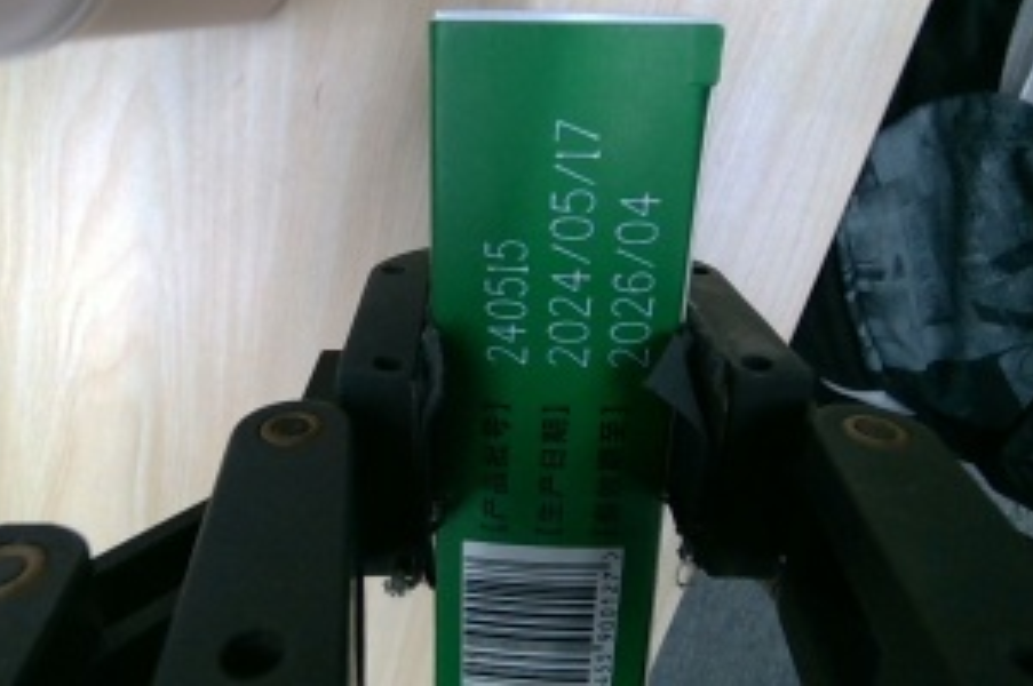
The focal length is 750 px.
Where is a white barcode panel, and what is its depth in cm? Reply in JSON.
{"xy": [547, 615], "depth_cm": 9.8}
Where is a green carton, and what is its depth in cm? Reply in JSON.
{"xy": [571, 289], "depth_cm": 8.7}
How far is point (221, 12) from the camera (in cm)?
19.1
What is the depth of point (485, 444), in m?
0.092
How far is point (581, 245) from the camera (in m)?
0.085
